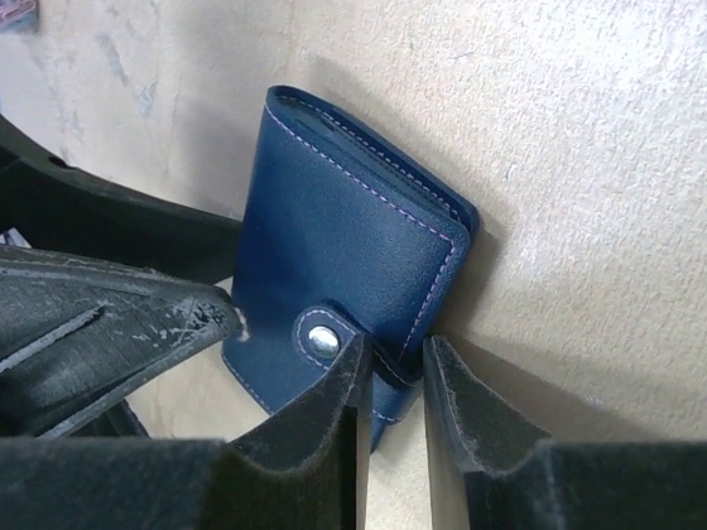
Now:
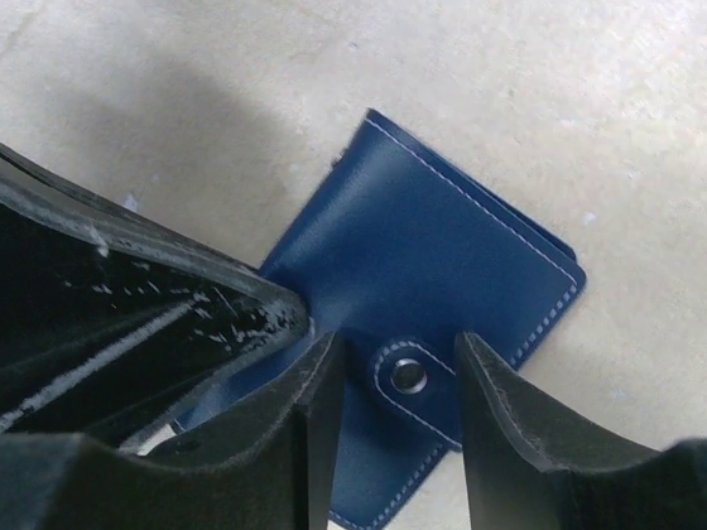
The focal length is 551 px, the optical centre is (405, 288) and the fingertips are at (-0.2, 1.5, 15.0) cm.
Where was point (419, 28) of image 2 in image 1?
[337, 12]
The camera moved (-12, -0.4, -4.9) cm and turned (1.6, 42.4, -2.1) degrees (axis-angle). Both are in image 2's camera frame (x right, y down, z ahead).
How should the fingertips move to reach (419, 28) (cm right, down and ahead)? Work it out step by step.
Match in image 1: (337, 12)
Lens distortion: small
Corrected for the turn = (337, 12) rotated by (-1.6, -42.4, 2.1) degrees = (-211, -115)
Parallax in x = -211 − 419 = -630 px
Pixels from centre = -211 − 405 = -616 px
Depth = (focal length × move right − pixels from centre × move ahead) ÷ parallax = (551 × (-12) − (-616) × (-4.9)) ÷ (-630) = (-6612 − 3018.4) ÷ (-630) = -9630.4 ÷ (-630) = 15.3 cm
Right of the camera = (x − centre x) × depth ÷ focal length = (419 − 405) × 15.3 ÷ 551 = 0.4 cm
Down from the camera = (y − centre y) × depth ÷ focal length = (28 − 288) × 15.3 ÷ 551 = -7.2 cm
From the fingertips = (right, down, depth) − fingertips = (0.4, -7.2, 15.3) − (-0.2, 1.5, 15.0) = (0.6, -8.7, 0.3) cm
Would closing now pinch that exact spot? no
